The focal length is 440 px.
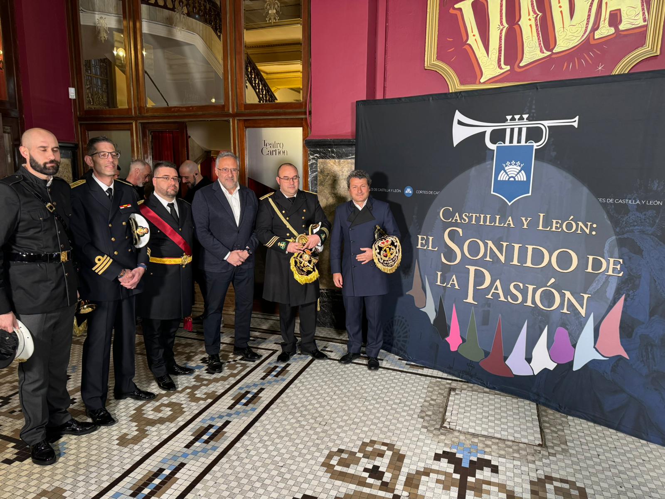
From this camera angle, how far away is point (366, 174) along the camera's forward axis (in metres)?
3.41

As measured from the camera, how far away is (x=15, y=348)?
2086 mm

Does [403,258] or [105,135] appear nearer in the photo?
[403,258]

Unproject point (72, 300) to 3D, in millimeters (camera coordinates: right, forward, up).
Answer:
(-1390, 2361, -272)

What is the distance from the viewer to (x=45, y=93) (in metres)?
4.82

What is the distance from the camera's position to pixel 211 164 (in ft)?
17.6

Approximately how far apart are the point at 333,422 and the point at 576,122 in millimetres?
2342

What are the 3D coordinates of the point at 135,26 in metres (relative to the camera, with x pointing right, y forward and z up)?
(-2.17, 4.87, 2.45)

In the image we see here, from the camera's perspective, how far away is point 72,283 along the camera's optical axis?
2.35 metres

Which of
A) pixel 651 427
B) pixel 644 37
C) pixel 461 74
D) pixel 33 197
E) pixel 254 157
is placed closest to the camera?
pixel 33 197

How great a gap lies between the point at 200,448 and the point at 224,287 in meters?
1.25

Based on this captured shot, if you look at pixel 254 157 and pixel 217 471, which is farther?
pixel 254 157

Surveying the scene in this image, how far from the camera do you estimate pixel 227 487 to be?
7.02 feet

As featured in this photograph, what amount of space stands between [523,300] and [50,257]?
2838 mm

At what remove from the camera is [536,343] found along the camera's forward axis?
2955 mm

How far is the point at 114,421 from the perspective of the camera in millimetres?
2664

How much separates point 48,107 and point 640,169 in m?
5.52

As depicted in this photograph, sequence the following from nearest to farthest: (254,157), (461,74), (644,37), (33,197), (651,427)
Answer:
(33,197)
(651,427)
(644,37)
(461,74)
(254,157)

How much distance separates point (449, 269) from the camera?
131 inches

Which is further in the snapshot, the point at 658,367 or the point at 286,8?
the point at 286,8

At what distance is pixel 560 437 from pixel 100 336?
9.18ft

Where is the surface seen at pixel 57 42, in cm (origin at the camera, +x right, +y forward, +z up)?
(-306, 492, 230)

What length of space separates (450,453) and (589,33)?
119 inches
